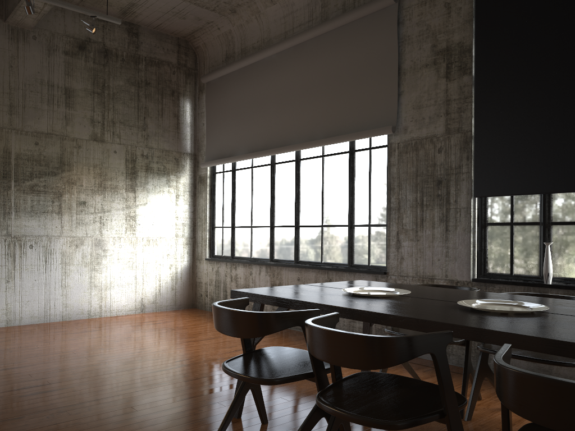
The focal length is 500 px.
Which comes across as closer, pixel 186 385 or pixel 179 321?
pixel 186 385

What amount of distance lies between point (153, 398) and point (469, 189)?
12.8 feet

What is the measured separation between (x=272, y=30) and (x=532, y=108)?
182 inches

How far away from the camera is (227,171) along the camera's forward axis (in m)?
9.22

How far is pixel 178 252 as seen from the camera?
9.59 metres

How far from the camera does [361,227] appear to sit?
22.3ft

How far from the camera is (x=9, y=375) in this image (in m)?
5.04

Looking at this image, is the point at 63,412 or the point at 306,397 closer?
the point at 63,412

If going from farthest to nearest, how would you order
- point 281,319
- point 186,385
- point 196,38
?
point 196,38, point 186,385, point 281,319

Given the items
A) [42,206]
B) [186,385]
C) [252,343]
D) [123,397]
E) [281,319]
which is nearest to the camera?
[281,319]

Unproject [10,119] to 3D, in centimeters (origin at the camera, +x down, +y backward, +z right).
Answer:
(-173, -769, -427)

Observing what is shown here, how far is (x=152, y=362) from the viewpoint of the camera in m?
5.59

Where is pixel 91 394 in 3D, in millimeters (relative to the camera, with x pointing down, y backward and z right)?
(1461, -4468, -1762)

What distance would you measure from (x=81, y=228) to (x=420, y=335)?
24.1 ft

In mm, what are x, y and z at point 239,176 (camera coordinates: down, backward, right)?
(-991, -8951, -863)

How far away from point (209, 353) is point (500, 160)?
397cm

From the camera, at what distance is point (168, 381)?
487cm

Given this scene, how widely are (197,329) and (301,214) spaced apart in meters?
2.38

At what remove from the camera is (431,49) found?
19.3 ft

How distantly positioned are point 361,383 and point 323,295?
0.94 meters

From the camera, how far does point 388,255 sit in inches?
249

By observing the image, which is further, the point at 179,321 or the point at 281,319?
the point at 179,321

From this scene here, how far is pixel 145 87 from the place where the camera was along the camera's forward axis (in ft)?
30.0
